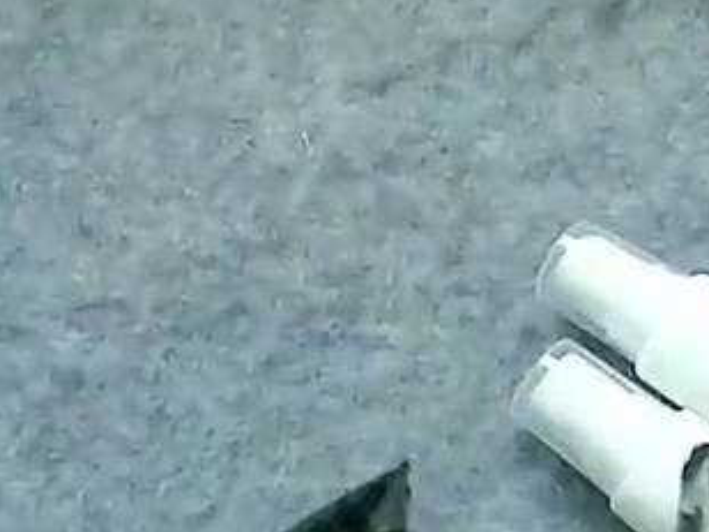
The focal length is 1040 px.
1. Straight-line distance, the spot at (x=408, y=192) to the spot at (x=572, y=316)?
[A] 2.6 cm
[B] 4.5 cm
B
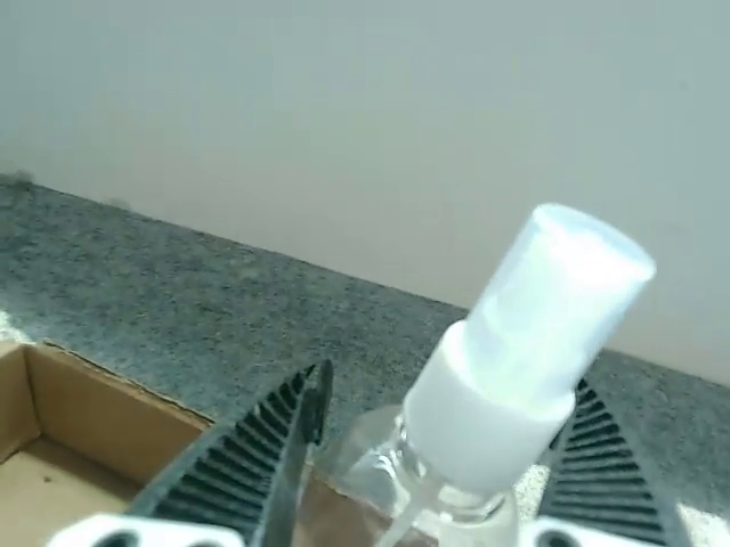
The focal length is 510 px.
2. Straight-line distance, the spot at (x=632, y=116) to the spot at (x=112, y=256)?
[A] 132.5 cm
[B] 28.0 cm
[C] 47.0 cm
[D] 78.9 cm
B
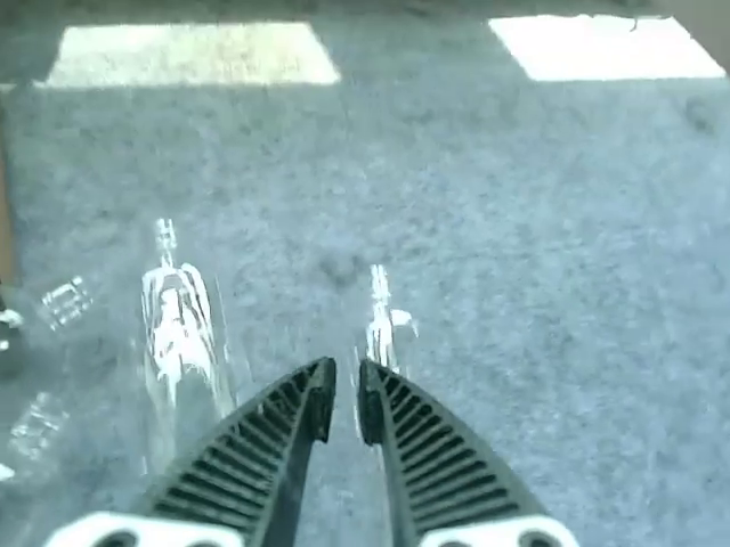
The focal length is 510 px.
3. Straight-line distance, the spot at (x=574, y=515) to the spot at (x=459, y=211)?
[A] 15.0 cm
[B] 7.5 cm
A
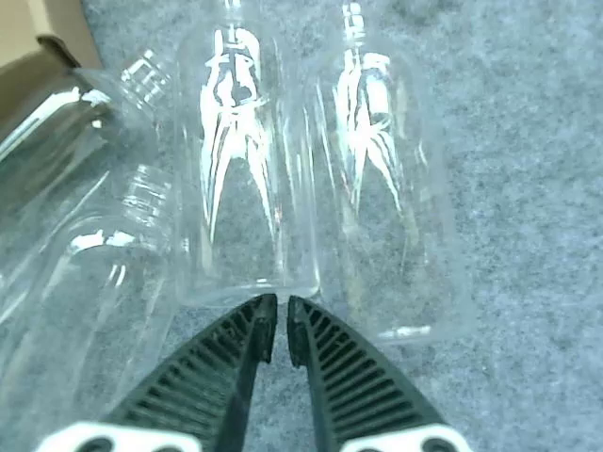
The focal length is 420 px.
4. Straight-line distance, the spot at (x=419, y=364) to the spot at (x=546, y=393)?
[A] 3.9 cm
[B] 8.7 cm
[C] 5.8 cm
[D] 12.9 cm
A
